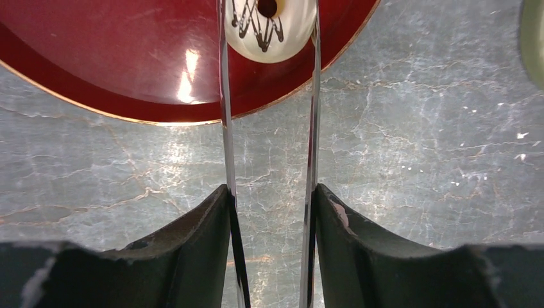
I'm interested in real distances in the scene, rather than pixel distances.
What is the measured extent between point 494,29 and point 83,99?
321 mm

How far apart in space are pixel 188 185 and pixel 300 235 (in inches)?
4.70

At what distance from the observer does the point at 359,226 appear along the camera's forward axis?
88 millimetres

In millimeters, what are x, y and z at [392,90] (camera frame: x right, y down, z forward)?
(100, -55, 236)

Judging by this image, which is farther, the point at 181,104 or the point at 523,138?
the point at 523,138

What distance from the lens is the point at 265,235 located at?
270mm

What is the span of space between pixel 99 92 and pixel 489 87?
322 mm

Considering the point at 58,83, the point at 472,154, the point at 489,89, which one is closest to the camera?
the point at 58,83

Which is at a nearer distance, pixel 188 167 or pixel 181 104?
pixel 181 104

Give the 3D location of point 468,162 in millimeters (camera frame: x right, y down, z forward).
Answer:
(191, 7, 273)

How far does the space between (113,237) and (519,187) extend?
1.353ft

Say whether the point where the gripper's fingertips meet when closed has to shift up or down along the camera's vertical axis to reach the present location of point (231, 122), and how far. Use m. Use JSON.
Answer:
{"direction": "up", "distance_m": 0.043}

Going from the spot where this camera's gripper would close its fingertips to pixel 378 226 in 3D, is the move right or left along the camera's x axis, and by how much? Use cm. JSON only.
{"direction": "right", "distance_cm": 3.5}

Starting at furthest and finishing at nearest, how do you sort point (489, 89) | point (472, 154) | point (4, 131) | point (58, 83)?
point (472, 154), point (489, 89), point (4, 131), point (58, 83)

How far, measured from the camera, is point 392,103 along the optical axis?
240 millimetres

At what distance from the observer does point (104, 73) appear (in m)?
0.20

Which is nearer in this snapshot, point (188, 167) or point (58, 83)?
point (58, 83)

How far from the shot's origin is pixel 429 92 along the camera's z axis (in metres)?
0.24

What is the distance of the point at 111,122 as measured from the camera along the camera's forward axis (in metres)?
0.21

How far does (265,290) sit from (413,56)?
26.7 centimetres

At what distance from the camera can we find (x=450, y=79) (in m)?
0.24

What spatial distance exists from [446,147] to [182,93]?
24.3 centimetres

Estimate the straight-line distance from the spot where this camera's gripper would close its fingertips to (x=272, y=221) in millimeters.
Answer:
124

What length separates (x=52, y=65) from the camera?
188 millimetres

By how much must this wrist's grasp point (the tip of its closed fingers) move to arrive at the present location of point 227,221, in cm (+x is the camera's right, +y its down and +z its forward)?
(-2.0, 1.1, -2.5)

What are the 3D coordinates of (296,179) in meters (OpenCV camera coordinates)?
(0.019, 0.023, 0.253)

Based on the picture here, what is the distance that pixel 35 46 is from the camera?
0.604 feet
